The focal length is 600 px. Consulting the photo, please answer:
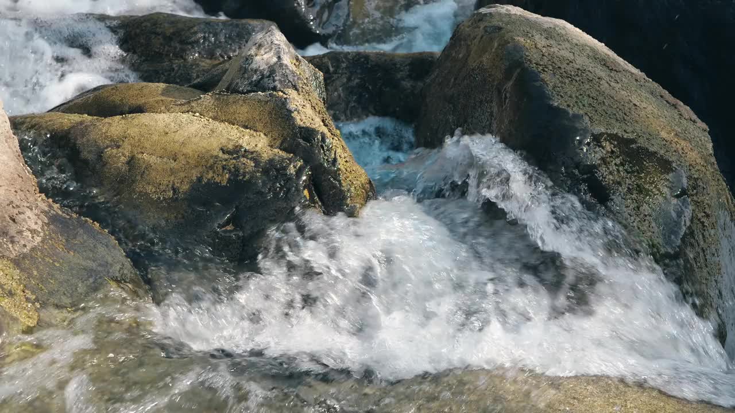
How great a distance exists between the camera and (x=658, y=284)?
382 cm

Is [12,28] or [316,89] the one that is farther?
[12,28]

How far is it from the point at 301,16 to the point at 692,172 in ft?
22.5

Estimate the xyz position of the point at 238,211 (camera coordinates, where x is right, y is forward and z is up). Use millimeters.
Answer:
(-780, 3633, -33)

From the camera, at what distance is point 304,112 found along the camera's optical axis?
414cm

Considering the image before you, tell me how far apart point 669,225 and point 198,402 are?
3.17 metres

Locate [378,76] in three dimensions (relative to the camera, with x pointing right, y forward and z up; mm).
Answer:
(130, 6996, 1509)

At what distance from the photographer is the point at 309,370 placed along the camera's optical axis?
9.57ft

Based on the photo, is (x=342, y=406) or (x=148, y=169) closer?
(x=342, y=406)

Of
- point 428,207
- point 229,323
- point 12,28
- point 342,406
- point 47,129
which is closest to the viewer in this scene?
point 342,406

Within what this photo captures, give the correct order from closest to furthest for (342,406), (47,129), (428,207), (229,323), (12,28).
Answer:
(342,406) → (229,323) → (47,129) → (428,207) → (12,28)

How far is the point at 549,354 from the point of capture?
126 inches

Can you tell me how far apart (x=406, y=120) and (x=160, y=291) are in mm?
4237

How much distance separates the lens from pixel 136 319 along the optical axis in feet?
9.98

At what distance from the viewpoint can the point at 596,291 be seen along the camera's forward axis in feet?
12.1

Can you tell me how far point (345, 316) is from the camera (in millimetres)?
3459

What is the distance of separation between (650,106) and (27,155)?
14.6ft

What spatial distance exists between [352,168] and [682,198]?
7.47 feet

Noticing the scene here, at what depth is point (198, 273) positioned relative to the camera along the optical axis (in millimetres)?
3459

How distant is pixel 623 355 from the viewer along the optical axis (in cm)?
328

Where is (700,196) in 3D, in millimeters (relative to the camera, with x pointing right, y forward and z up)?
(2345, 4242, 71)

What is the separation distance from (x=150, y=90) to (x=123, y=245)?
1.66 m

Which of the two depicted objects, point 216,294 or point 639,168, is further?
point 639,168
